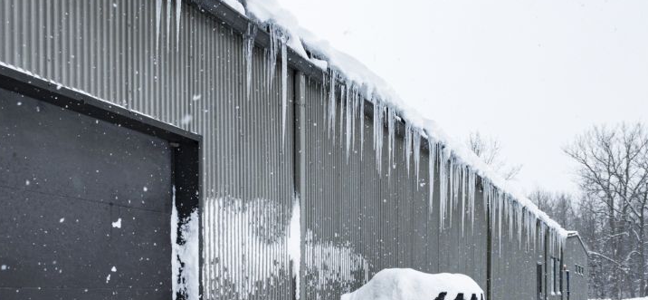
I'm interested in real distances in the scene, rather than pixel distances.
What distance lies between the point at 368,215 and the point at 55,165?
5888 millimetres

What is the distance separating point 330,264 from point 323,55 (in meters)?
2.46

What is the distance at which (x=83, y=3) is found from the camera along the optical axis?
4.74m

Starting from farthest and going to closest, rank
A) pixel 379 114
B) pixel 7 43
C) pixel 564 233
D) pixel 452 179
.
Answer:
pixel 564 233 > pixel 452 179 > pixel 379 114 > pixel 7 43

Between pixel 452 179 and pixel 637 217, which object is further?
pixel 637 217

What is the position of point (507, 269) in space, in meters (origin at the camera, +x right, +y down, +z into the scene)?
(4.93, 3.22, 20.07)

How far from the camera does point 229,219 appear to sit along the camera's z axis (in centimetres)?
646

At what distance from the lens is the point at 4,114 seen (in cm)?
436

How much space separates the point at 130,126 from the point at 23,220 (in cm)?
128

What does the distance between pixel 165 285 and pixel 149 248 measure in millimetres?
385

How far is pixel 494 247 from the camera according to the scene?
1893cm

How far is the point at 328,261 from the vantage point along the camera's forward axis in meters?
8.69

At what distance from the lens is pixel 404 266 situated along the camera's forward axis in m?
11.7

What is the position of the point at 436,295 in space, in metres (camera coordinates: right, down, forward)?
(1.30, 1.67, 8.57)

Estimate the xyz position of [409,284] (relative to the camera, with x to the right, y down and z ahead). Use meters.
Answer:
(0.98, 1.54, 8.52)

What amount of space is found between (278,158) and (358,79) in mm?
2212

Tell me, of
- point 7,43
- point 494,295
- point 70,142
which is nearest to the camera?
point 7,43

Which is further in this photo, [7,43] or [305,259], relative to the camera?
[305,259]

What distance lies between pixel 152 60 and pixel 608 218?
49.9 metres

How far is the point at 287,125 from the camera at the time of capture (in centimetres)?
778

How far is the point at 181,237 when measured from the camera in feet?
20.1

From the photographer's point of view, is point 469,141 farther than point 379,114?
Yes

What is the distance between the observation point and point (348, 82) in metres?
9.09
